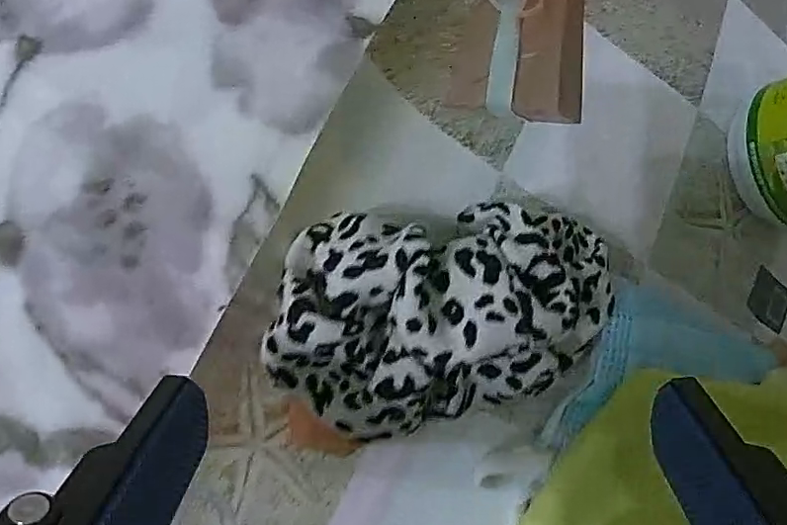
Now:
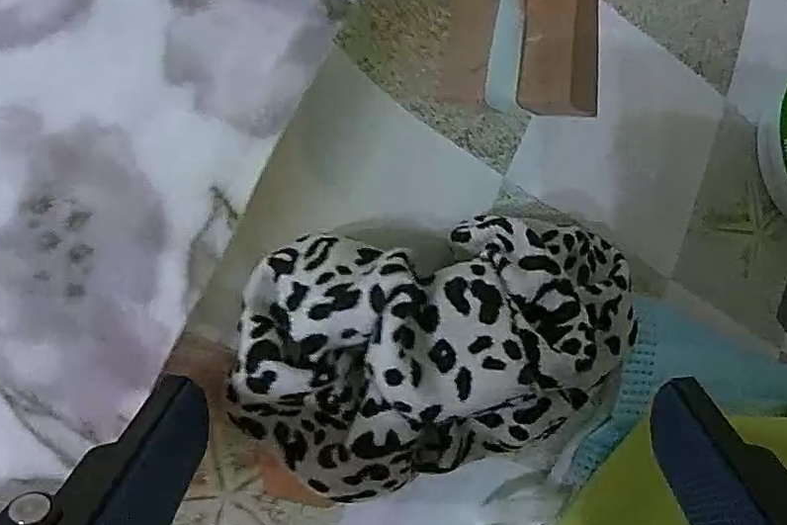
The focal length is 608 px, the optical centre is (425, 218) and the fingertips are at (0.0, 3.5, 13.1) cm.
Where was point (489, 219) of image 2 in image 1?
[490, 204]
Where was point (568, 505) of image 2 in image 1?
[557, 464]
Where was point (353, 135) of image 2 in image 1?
[378, 133]
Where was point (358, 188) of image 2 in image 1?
[382, 177]
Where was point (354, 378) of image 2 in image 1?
[377, 333]
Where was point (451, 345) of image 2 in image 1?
[460, 303]
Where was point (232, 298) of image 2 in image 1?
[275, 265]
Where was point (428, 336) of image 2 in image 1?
[441, 296]
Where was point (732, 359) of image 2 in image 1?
[705, 338]
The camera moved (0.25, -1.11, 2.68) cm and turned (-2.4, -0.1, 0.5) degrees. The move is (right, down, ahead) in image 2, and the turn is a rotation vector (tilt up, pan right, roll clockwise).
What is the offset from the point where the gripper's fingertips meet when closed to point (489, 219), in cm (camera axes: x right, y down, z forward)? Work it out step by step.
Same point in image 1: (490, 204)
Lens distortion: small
Without the rotation = (490, 204) rotated by (2.4, 0.1, -0.5) degrees = (491, 178)
Disparity in y = 178 - 219 = -41 px
Pixels from centre = 178 - 218 = -40 px
Depth = (focal length * move down - pixels from centre * move ahead) / disparity = (608 * (-1.11) - (-40) * 2.68) / (-41) = (-674.88 - (-107.2)) / (-41) = -567.68 / (-41) = 13.8 cm
Right of the camera = (x - centre x) * depth / focal length = (489 - 425) * 13.8 / 608 = 1.5 cm
Down from the camera = (y - centre y) * depth / focal length = (219 - 218) * 13.8 / 608 = 0.0 cm
From the fingertips = (right, down, depth) - fingertips = (1.5, 0.0, 13.8) - (0.0, 3.5, 13.1) = (1.5, -3.5, 0.7) cm
Between the fingers? no
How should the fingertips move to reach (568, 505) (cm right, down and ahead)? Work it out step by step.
Same point in image 1: (557, 464)
Lens distortion: too large to triangulate
Estimated depth ≈ 14.6 cm
Right of the camera ≈ 3.8 cm
Down from the camera ≈ 7.7 cm
From the fingertips = (right, down, depth) - fingertips = (3.8, 7.7, 14.6) - (0.0, 3.5, 13.1) = (3.8, 4.2, 1.5) cm
Between the fingers? no
